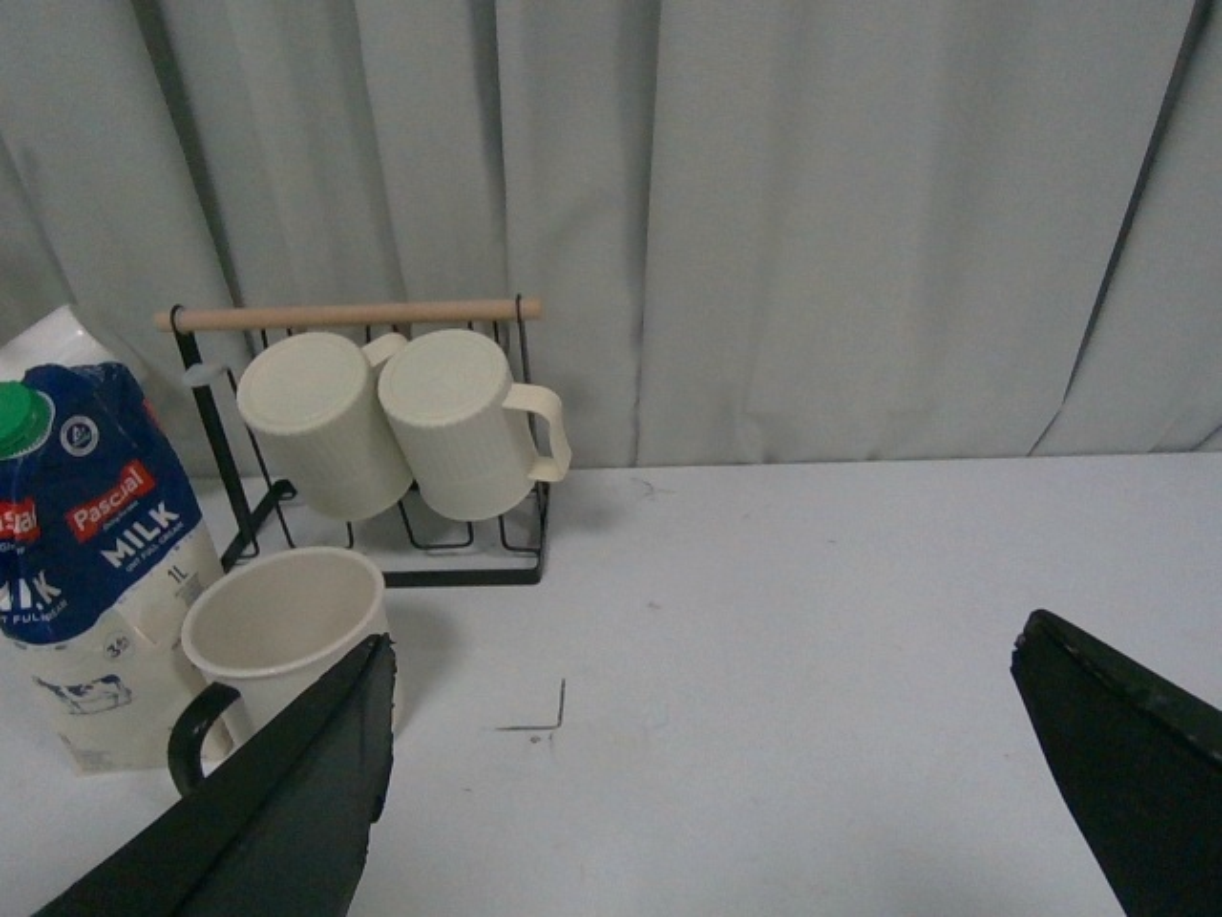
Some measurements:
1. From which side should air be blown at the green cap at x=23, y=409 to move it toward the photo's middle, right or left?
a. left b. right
a. left
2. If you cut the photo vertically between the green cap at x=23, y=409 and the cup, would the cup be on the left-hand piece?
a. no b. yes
a. no
